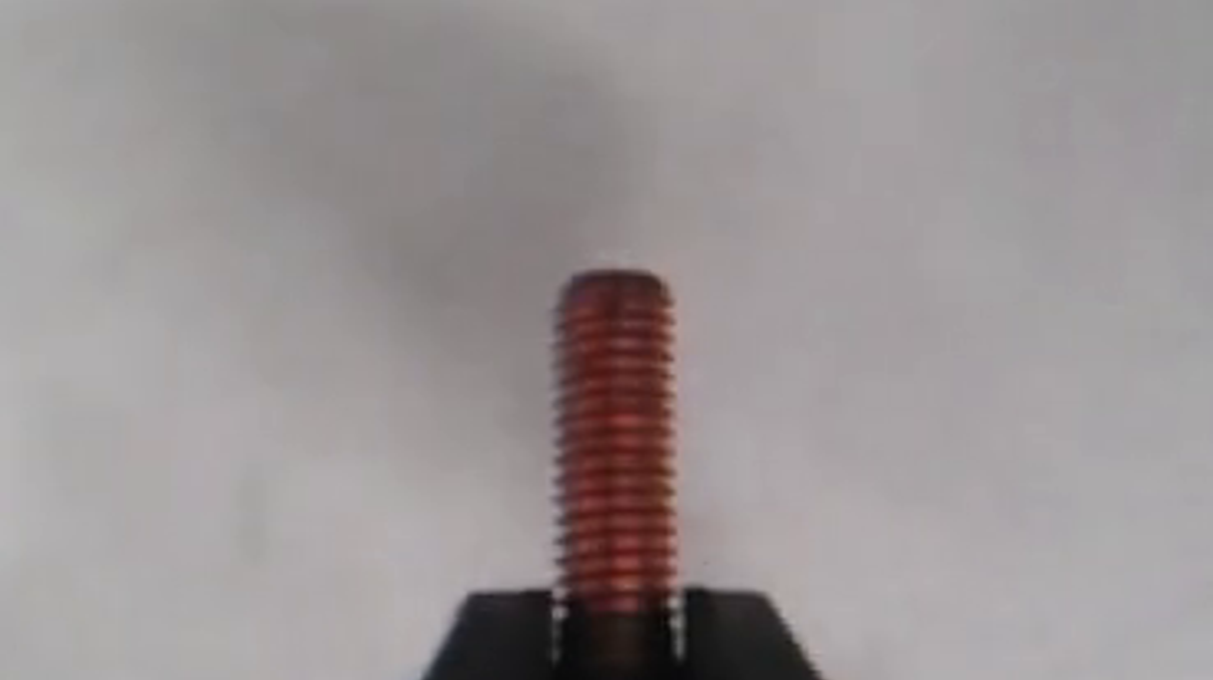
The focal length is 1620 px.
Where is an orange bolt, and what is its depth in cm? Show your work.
Position in the image: (616, 441)
Edge pixels: (616, 271), (616, 609)
Apparent size = 609 - 271 = 338 px
Actual size ≈ 2.3 cm
Depth = focal length · actual size / apparent size = 1620 · 2.3 / 338 = 11.0 cm
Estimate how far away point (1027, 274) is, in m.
0.148
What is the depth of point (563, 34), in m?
0.151
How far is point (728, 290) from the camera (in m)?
0.153
